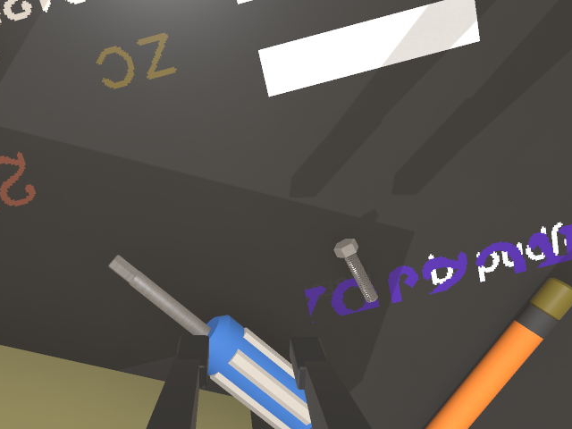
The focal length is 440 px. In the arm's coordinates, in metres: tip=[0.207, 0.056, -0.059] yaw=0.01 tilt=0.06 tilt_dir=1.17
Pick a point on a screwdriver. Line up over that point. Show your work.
Screwdriver: pixel (234, 357)
Spot straight below the gripper: (244, 306)
Gap right in the picture ≈ -0.005 m
Gap up in the picture ≈ -0.009 m
Picture right, in the arm's axes = (cos(yaw), sin(yaw)) = (cos(0.01), sin(0.01)) = (1.000, 0.010)
Picture up, in the arm's axes = (-sin(yaw), cos(yaw)) = (-0.010, 1.000)
Move = gap right × picture right + gap up × picture up = -0.005 × (1.000, 0.010) + (-0.009) × (-0.010, 1.000) = (-0.005, -0.009) m
Target = tip + move = (0.207, 0.056) + (-0.005, -0.009) = (0.202, 0.047) m
Distance to move = √((-0.005)² + (-0.009)²) = 0.010 m
Lined up before the move (within 0.02 m)? 0.010 < 0.02, so yes
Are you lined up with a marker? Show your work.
Marker: pixel (506, 356)
Spot straight below the gripper: (244, 306)
Gap right in the picture ≈ 0.102 m
Gap up in the picture ≈ -0.016 m
Picture right, in the arm's axes = (cos(yaw), sin(yaw)) = (cos(0.01), sin(0.01)) = (1.000, 0.010)
Picture up, in the arm's axes = (-sin(yaw), cos(yaw)) = (-0.010, 1.000)
Move = gap right × picture right + gap up × picture up = 0.102 × (1.000, 0.010) + (-0.016) × (-0.010, 1.000) = (0.102, -0.015) m
Target = tip + move = (0.207, 0.056) + (0.102, -0.015) = (0.309, 0.041) m
Distance to move = √(0.102² + (-0.015)²) = 0.103 m
Lined up (within 0.02 m)? 0.103 ≥ 0.02, so no
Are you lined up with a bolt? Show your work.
Bolt: pixel (356, 267)
Spot straight below the gripper: (244, 306)
Gap right in the picture ≈ 0.042 m
Gap up in the picture ≈ 0.019 m
Picture right, in the arm's axes = (cos(yaw), sin(yaw)) = (cos(0.01), sin(0.01)) = (1.000, 0.010)
Picture up, in the arm's axes = (-sin(yaw), cos(yaw)) = (-0.010, 1.000)
Move = gap right × picture right + gap up × picture up = 0.042 × (1.000, 0.010) + 0.019 × (-0.010, 1.000) = (0.042, 0.019) m
Target = tip + move = (0.207, 0.056) + (0.042, 0.019) = (0.249, 0.075) m
Distance to move = √(0.042² + 0.019²) = 0.046 m
Lined up (within 0.02 m)? 0.046 ≥ 0.02, so no
